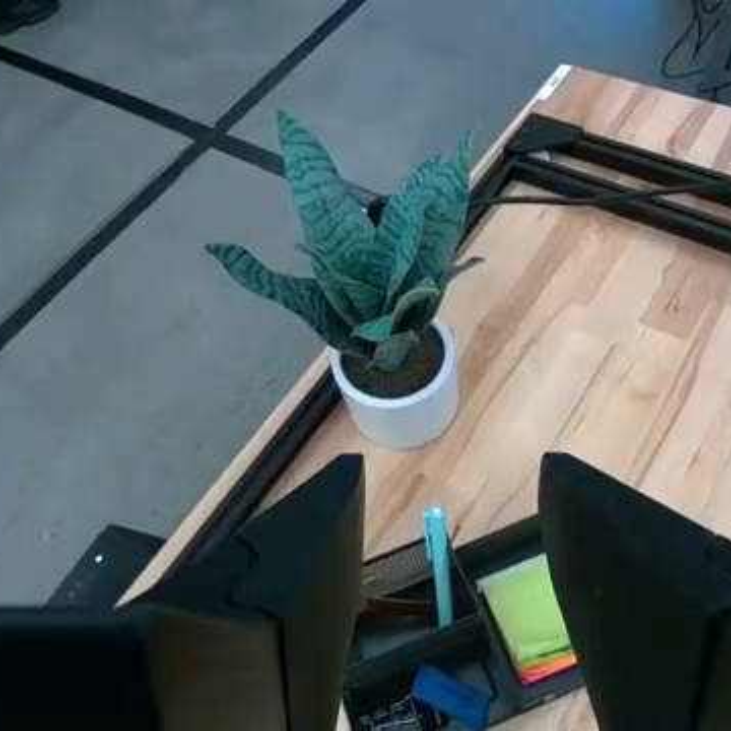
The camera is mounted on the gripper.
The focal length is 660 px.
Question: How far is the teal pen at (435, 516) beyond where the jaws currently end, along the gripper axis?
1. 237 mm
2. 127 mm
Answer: 1

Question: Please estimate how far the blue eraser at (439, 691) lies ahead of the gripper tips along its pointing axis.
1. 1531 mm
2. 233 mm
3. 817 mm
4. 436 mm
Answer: 2

